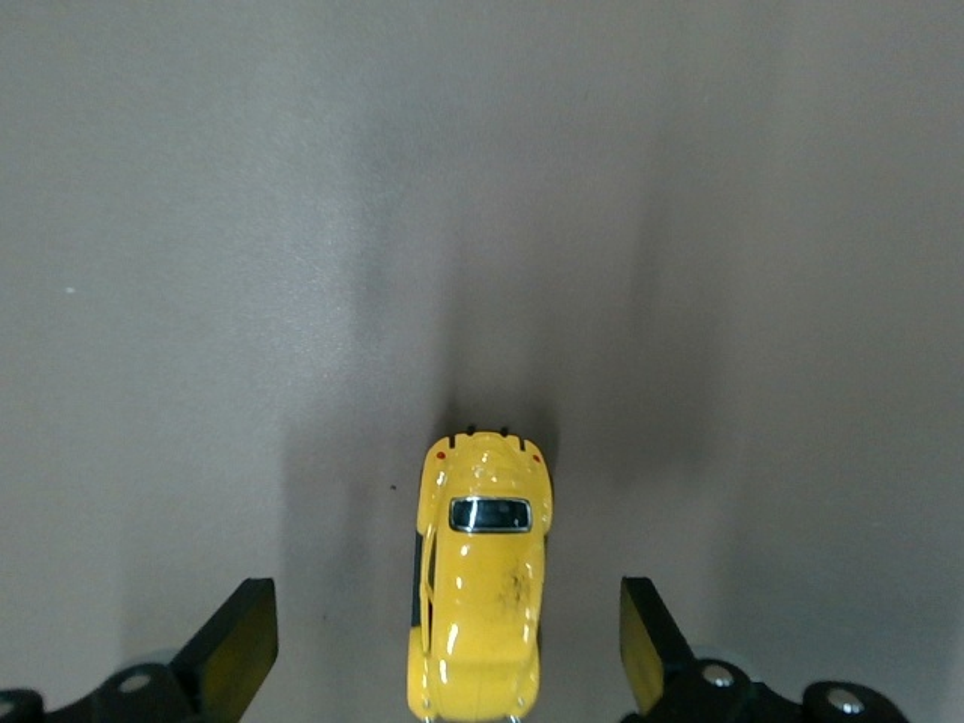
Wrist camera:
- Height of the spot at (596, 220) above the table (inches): 0.0
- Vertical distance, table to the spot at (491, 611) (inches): 1.5
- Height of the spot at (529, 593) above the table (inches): 1.4
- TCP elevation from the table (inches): 2.0
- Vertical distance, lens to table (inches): 8.0
